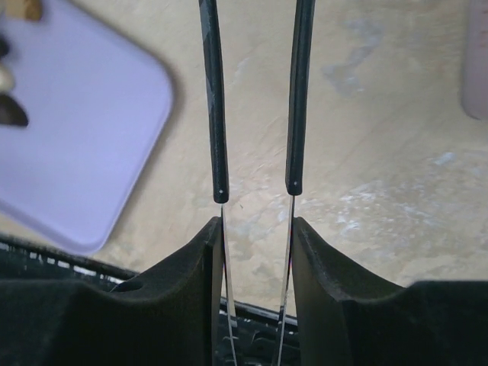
After mirroring the image top-to-bottom, is the purple tray seen at <52, 171> on the right or left side? Answer in JSON.
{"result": "left"}
With pixel x increasing to the right, is the image centre's x minus the purple tray seen at <52, 171>'s x-coordinate positive or negative? Answer in JSON.
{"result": "positive"}
